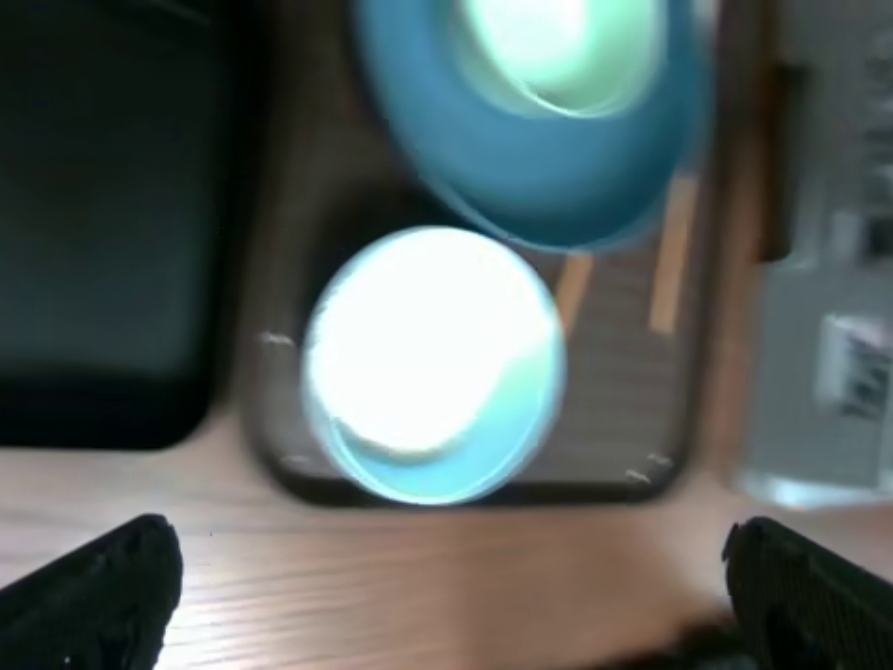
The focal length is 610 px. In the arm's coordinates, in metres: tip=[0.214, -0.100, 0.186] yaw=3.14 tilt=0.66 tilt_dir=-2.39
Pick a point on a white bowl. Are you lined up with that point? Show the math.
White bowl: at (434, 365)
Where the gripper would land if it went straight down: (232, 404)
Error right in the picture ~ 0.095 m
Error up in the picture ~ 0.014 m
Picture right, in the arm's axes = (cos(yaw), sin(yaw)) = (cos(3.14), sin(3.14)) = (-1.000, 0.002)
Picture up, in the arm's axes = (-sin(yaw), cos(yaw)) = (-0.002, -1.000)
Move = error right * picture right + error up * picture up = 0.095 * (-1.000, 0.002) + 0.014 * (-0.002, -1.000) = (-0.095, -0.014) m
Goal = tip + move = (0.214, -0.100) + (-0.095, -0.014) = (0.119, -0.114) m
Length of the move = sqrt((-0.095)**2 + (-0.014)**2) = 0.096 m
Lined up (within 0.02 m)? 0.096 >= 0.02, so no
